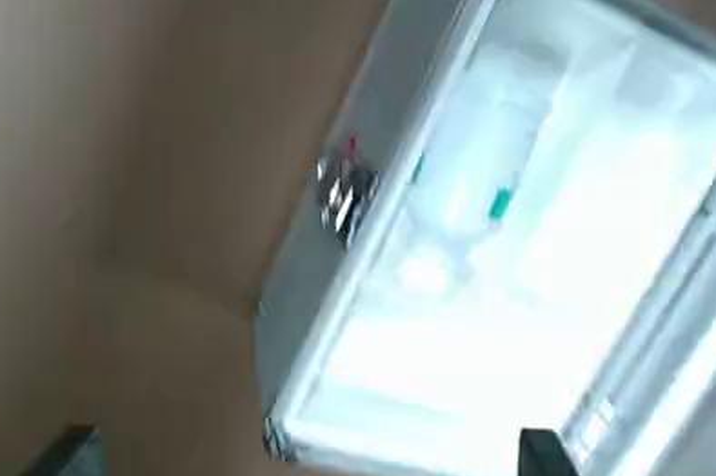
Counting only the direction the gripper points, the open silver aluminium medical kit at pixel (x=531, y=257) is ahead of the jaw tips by 16.4cm.
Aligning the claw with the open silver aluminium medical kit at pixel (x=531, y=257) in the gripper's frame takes 8.6cm right and 0.9cm up.
